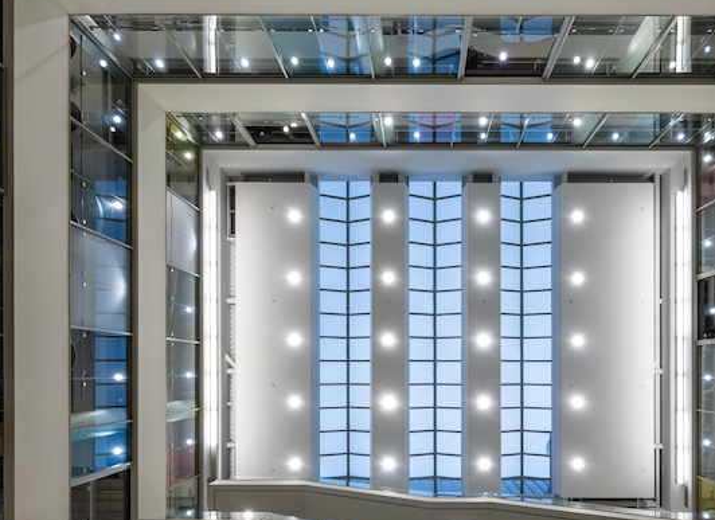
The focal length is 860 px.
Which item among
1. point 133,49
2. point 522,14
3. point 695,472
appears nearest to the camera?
point 522,14

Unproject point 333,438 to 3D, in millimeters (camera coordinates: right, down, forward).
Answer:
(-617, 4983, 24379)

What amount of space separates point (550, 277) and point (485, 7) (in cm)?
1325

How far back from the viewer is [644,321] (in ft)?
73.1

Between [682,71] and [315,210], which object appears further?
[315,210]

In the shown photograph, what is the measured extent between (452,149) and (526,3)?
29.9ft

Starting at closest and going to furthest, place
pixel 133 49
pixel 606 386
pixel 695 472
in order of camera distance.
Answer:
pixel 133 49 < pixel 695 472 < pixel 606 386

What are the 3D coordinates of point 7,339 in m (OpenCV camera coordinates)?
(-4.60, 1.04, 11.85)

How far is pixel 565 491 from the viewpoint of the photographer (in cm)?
2243

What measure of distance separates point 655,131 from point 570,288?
17.7ft

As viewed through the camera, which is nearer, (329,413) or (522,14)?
(522,14)

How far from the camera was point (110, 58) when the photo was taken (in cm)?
1497

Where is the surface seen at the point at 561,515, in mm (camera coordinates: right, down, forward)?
(3155, 3940, 13214)

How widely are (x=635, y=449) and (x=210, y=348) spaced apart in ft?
36.5

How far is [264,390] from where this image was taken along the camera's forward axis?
23070 mm

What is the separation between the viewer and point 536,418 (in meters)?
24.1

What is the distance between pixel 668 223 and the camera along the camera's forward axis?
2144cm

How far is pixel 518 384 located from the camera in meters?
24.2

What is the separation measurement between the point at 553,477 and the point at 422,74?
12347mm

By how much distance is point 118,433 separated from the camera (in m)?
14.9

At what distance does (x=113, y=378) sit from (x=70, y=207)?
325 centimetres

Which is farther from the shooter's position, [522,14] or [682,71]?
[682,71]

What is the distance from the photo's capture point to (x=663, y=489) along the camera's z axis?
21.7m
